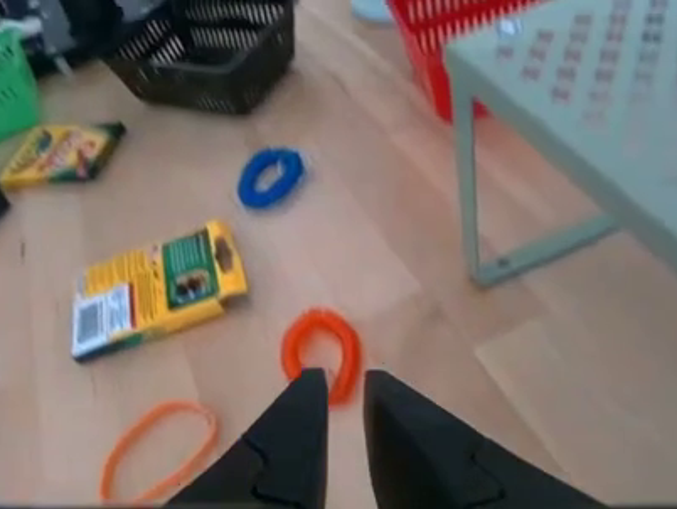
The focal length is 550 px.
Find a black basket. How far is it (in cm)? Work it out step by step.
Pixel: (204, 48)
Edge pixels: (100, 57), (293, 57)
Apparent span = 293 - 100 = 193 px
Physical span: about 17.1 cm
Distance = focal length * physical span / apparent span = 550 * 17.1 / 193 = 48.7 cm
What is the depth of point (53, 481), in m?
0.293
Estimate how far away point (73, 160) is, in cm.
46.2
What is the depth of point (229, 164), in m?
0.424
